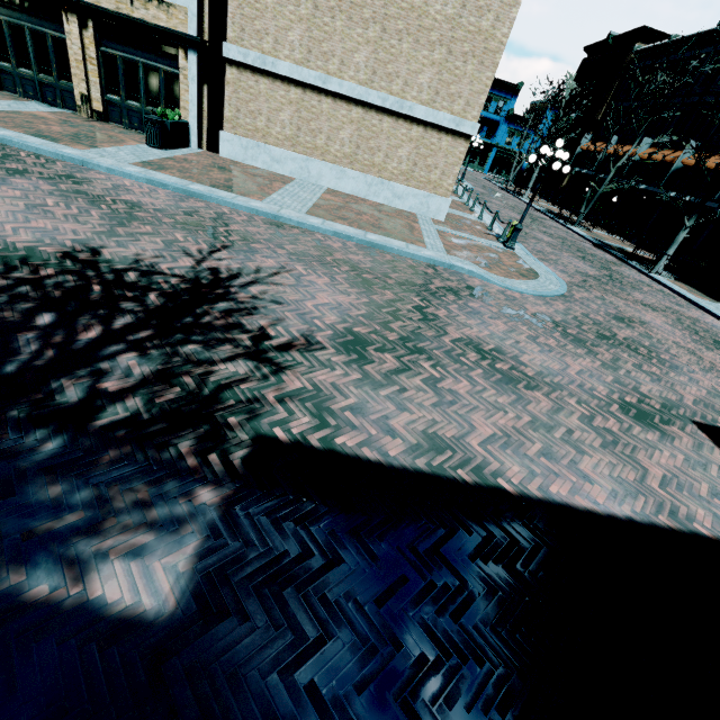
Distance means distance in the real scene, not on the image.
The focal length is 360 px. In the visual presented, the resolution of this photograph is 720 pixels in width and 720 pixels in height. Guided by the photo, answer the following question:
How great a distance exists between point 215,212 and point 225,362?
618cm

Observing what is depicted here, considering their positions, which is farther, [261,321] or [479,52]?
[479,52]

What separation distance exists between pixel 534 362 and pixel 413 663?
5.51 m

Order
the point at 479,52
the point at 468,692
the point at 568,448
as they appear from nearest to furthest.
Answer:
the point at 468,692 → the point at 568,448 → the point at 479,52

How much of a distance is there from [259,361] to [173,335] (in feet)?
3.77

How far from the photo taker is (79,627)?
2178mm

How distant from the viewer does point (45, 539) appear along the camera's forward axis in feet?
8.20

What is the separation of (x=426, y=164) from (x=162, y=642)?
1554cm

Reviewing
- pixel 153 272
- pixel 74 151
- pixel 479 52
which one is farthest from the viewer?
pixel 479 52

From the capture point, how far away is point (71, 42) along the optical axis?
12.6 meters

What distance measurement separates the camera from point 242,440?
142 inches

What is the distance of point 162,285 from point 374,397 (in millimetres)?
3745

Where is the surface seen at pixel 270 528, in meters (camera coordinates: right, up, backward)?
(-0.74, -1.38, -2.96)

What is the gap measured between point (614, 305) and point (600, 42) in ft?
146

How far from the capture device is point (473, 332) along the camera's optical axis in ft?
23.3

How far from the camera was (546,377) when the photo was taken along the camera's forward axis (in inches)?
250

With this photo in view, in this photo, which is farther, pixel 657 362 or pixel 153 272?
pixel 657 362

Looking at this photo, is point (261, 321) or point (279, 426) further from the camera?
point (261, 321)

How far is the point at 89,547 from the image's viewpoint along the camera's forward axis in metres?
2.53

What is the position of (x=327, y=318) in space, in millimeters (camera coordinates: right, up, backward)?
(-538, 689, -6039)

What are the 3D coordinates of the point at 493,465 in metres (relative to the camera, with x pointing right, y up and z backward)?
(1.56, -1.23, -4.22)

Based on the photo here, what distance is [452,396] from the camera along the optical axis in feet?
16.9

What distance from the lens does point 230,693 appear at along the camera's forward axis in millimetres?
2113
